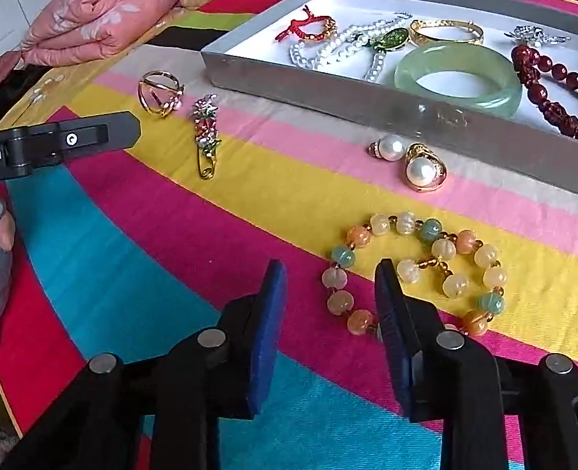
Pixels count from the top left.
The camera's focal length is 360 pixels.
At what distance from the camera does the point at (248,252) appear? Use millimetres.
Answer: about 168 millimetres
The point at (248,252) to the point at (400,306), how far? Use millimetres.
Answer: about 90 millimetres
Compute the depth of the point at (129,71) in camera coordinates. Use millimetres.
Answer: about 349 millimetres
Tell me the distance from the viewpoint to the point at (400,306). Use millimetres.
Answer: about 92 millimetres
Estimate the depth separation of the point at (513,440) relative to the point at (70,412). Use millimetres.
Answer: about 32 millimetres
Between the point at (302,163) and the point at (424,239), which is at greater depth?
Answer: the point at (302,163)
